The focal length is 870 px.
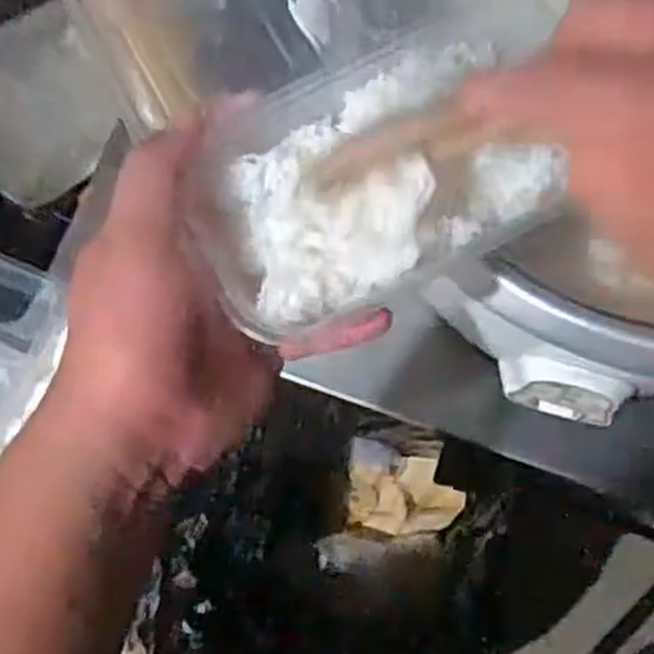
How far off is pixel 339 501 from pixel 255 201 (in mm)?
893

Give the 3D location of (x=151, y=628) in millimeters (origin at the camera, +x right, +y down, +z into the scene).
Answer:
(-182, 315, 916)

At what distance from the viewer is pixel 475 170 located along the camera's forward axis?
14.59 inches

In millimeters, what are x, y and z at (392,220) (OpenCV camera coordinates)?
(27, -43, 353)

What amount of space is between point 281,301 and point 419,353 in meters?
0.366

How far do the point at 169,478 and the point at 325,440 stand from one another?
34.03 inches

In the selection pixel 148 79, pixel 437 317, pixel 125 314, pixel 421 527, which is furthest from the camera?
pixel 421 527

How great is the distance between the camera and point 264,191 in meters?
0.378

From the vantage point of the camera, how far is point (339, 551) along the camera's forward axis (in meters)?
1.130

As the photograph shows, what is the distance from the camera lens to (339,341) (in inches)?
14.88

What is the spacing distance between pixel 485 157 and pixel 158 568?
0.679 m

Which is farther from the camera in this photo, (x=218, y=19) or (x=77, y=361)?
(x=218, y=19)

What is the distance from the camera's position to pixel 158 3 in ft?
1.884

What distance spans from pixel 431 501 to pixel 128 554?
885 mm

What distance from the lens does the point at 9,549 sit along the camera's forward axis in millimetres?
340

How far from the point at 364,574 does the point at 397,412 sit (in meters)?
0.482

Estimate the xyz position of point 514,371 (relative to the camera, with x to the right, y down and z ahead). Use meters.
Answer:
(0.133, 0.032, 0.606)

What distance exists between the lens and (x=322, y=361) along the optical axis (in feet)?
2.306

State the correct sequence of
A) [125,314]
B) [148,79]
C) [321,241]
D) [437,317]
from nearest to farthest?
[125,314]
[321,241]
[148,79]
[437,317]

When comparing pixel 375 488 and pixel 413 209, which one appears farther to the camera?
pixel 375 488

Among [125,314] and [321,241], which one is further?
[321,241]

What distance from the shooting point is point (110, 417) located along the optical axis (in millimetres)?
346

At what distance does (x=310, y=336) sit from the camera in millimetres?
371
